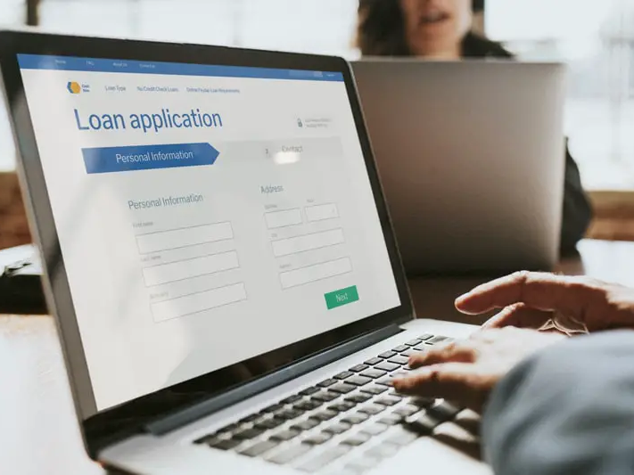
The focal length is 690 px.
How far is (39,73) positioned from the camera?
1.68ft

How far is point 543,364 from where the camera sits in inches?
15.0

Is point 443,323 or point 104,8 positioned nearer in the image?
point 443,323

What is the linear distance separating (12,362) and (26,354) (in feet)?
0.09

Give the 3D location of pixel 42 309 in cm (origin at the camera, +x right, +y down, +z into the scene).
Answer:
(-35, 9, 86)

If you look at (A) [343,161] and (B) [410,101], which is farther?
(B) [410,101]

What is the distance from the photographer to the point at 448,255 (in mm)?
1042

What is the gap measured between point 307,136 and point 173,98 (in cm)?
17

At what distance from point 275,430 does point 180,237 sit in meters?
0.18

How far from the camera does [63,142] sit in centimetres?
51

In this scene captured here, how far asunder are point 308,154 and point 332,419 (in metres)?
0.32

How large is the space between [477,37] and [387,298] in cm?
146

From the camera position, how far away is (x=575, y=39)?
2634 mm

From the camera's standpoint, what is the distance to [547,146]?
1.00 metres

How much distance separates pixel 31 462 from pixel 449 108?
0.72 m

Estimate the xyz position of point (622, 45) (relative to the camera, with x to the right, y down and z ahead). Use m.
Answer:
(1.18, -0.74, 2.69)

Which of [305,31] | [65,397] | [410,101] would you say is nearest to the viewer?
[65,397]

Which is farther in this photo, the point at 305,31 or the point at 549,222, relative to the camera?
the point at 305,31

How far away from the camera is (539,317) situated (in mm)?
731

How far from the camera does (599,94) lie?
2.74m

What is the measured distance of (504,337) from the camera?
1.77ft

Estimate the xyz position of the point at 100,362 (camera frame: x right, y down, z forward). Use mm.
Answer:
(-153, 88, 481)

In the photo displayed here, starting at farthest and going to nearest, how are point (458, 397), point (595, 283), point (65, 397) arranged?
1. point (595, 283)
2. point (65, 397)
3. point (458, 397)
